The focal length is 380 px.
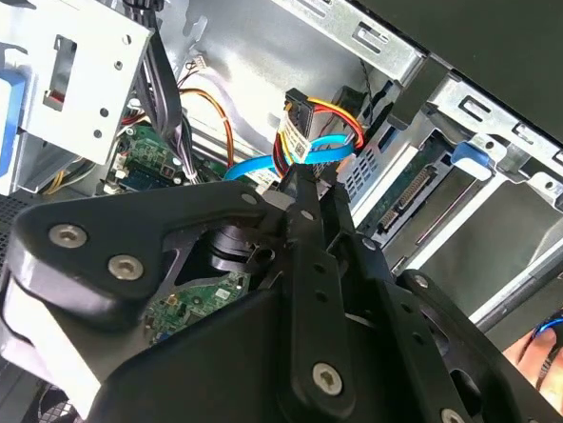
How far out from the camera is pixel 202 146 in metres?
0.321

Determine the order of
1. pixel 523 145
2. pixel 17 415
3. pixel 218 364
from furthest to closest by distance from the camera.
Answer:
pixel 17 415 > pixel 523 145 > pixel 218 364

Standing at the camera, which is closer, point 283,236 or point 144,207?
point 144,207

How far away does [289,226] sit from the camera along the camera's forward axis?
0.110 meters

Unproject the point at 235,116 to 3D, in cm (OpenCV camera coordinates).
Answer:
(-3.8, -7.8, 31.2)

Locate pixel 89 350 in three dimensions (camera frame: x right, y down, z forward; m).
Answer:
(-0.032, 0.023, 0.062)

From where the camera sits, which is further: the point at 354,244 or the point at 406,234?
the point at 406,234

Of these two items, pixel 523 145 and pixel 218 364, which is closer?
pixel 218 364

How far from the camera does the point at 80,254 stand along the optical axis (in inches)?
2.65

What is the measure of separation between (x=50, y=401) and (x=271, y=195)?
328 mm

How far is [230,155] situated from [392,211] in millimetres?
149

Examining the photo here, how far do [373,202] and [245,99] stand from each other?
167 mm

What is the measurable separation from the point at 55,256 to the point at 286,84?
0.853 feet

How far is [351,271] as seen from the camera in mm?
116

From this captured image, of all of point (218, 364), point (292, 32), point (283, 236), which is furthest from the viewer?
point (292, 32)

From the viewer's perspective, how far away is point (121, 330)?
0.067 meters

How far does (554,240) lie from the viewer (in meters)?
0.177

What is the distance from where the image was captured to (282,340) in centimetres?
7.0

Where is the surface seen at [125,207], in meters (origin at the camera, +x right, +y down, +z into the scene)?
(-0.035, -0.001, 0.084)

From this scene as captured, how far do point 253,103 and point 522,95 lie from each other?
8.36 inches

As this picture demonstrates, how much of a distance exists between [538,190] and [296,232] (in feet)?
0.404

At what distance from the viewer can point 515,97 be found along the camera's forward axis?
127mm

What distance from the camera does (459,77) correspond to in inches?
5.14
